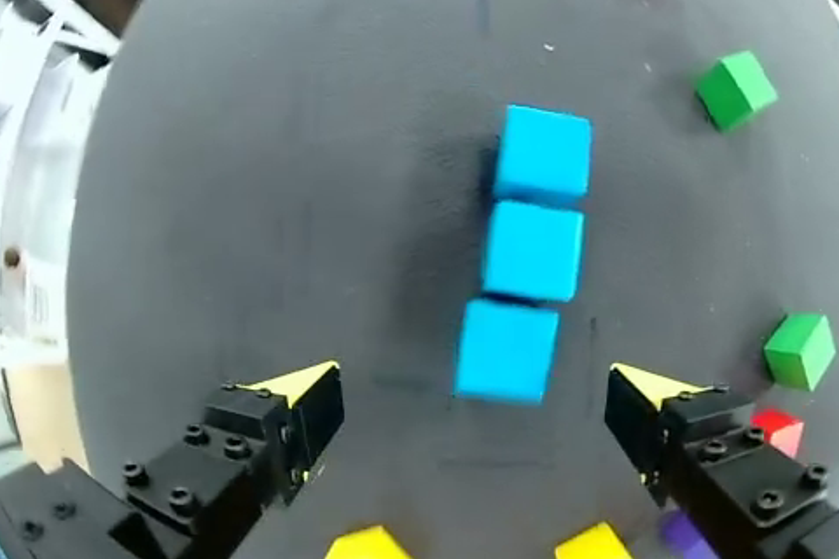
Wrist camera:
Prompt: Compute the depth of the end blue cube near x=504, y=358 in camera coordinates.
Options: 11.6 centimeters | 6.5 centimeters | 20.9 centimeters | 37.4 centimeters
Response: 11.6 centimeters

Prompt: The end blue cube near x=504, y=358 less wide than 5 centimeters?
Options: No | Yes
Response: Yes

Prompt: How far apart, point to point, are the green cube near x=733, y=91 and the end blue cube near x=504, y=358?
Options: 16.4 centimeters | 9.4 centimeters
Response: 16.4 centimeters

